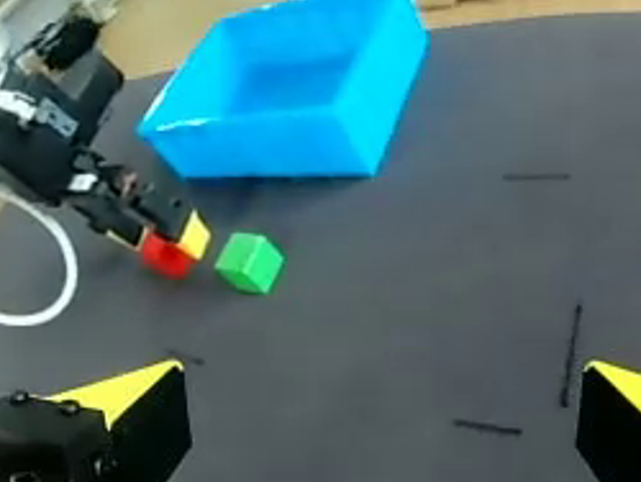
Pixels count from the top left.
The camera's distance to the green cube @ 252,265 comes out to 355 millimeters.
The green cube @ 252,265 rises 29 millimeters from the work surface.
